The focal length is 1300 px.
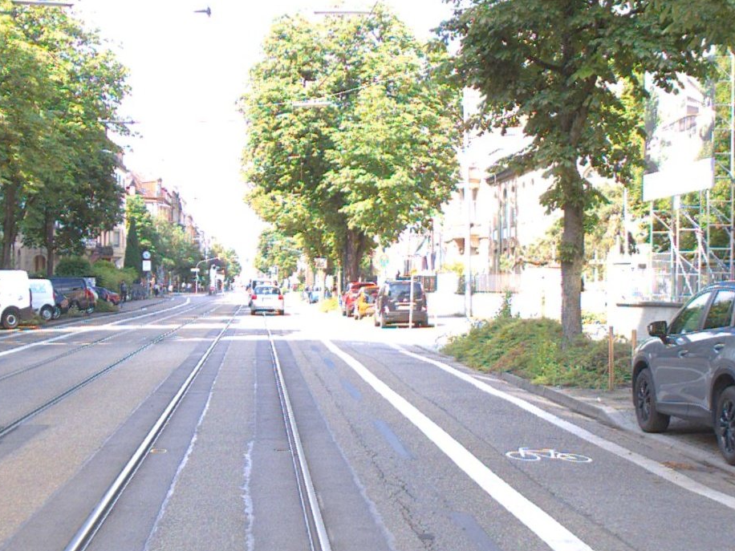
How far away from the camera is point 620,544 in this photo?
27.7ft

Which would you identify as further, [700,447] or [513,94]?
[513,94]

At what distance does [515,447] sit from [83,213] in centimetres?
6158

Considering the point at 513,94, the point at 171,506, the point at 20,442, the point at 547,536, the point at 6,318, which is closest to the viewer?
the point at 547,536

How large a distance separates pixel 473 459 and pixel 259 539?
4726 millimetres

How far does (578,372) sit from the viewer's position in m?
21.3

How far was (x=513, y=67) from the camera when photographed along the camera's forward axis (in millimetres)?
23108

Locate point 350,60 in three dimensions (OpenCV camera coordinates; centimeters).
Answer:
(-96, -1135, 7206)

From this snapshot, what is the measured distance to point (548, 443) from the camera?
13985 millimetres

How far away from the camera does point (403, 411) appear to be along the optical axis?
1705 centimetres

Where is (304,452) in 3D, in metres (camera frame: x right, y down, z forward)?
(-0.61, 1.63, 12.43)

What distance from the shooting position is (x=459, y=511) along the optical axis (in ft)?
30.1

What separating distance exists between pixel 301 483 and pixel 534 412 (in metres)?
7.70

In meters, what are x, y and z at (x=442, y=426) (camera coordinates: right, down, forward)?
(0.88, 1.70, 15.36)

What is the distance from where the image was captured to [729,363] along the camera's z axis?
41.8ft

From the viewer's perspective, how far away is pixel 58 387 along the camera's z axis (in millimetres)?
20113

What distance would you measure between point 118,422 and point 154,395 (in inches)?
150

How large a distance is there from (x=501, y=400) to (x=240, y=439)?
6.67m

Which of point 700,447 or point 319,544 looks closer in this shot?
point 319,544

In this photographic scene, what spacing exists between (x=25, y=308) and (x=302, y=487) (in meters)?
36.3

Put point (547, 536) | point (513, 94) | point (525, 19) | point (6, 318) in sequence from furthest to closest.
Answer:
point (6, 318) > point (513, 94) > point (525, 19) > point (547, 536)

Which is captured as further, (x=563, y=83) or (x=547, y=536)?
(x=563, y=83)

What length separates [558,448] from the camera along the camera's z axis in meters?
13.6
